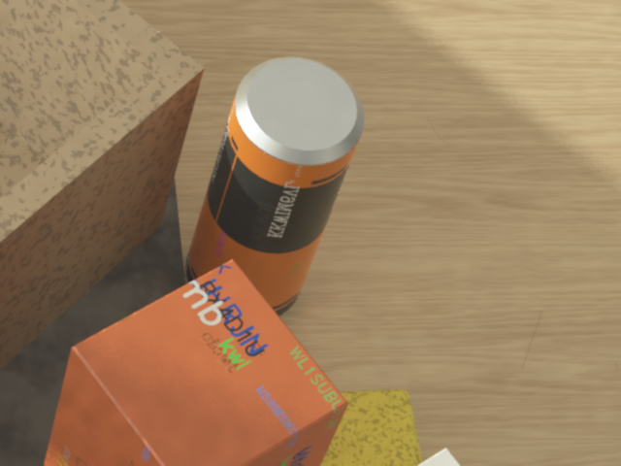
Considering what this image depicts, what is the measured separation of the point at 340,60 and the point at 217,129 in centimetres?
7.7

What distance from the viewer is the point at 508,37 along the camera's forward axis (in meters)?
1.128

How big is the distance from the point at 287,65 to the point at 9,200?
128 mm

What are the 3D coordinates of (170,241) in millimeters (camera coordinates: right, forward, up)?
(-63, 1021, -4)

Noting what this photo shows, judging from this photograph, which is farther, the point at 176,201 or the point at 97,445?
the point at 176,201

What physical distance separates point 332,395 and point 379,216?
0.896 feet

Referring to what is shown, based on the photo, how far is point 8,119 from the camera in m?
1.026

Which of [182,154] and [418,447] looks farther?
[182,154]

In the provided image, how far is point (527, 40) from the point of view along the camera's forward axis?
3.704 feet

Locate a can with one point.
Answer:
(277, 176)

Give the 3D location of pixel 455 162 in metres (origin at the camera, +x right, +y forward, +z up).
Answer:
(0.069, 1.079, 0.033)

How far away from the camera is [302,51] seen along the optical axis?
3.596ft

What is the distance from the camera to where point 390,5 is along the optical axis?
1123mm

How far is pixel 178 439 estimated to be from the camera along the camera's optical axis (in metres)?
0.767

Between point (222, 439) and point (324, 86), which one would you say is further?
point (324, 86)

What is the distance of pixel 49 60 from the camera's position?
3.191ft

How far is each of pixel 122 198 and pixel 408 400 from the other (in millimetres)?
147

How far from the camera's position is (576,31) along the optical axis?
113.9 centimetres
